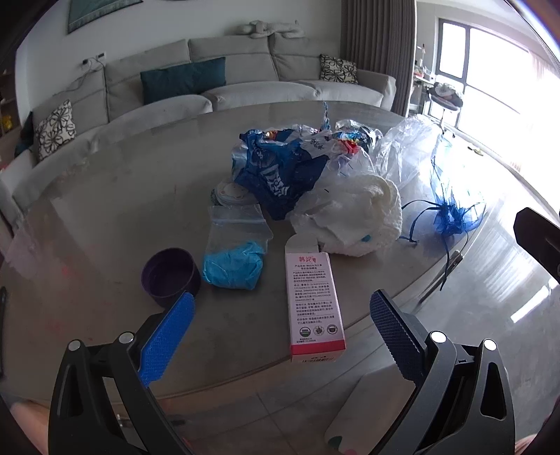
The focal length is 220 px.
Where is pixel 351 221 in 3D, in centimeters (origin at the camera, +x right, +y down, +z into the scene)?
(5.6, -1.1, 16.5)

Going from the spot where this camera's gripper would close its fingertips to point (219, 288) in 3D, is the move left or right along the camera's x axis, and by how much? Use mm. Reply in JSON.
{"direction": "left", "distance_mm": 46}

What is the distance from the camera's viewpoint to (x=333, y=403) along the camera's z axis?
377mm

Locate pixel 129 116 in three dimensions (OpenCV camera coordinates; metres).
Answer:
(-0.881, -0.695, 0.881)

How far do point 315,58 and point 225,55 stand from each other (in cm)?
88.1

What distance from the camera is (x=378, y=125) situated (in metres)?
0.49

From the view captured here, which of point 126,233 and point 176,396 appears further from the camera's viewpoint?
point 126,233

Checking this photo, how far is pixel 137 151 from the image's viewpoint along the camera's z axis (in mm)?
378

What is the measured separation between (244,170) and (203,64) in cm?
156.3

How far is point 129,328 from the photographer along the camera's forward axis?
12.2 cm

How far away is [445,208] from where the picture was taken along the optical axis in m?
0.18

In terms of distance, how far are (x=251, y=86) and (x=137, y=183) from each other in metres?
1.23

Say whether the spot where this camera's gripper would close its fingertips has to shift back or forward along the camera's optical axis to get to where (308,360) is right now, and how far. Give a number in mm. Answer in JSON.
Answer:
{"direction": "back", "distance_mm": 31}

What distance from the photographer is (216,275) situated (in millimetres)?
142

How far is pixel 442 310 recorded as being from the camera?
0.53 meters

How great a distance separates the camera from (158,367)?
0.06 meters

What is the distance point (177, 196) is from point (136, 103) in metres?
1.55

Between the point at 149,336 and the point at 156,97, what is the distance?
1.63 m

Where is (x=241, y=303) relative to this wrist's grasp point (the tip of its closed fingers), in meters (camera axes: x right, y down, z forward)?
(-0.027, 0.013, 0.015)

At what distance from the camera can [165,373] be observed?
0.340ft

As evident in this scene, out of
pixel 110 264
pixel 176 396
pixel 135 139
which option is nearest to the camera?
pixel 176 396

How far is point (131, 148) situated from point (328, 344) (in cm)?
55.6

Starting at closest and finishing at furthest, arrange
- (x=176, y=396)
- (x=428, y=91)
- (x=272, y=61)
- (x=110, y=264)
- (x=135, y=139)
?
(x=176, y=396) < (x=110, y=264) < (x=135, y=139) < (x=272, y=61) < (x=428, y=91)

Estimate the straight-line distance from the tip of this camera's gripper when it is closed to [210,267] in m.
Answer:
0.05

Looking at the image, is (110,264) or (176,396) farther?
(110,264)

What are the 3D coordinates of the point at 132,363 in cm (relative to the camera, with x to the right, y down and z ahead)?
(-5.0, 4.3, 5.0)

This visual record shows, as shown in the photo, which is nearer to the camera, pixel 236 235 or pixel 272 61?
pixel 236 235
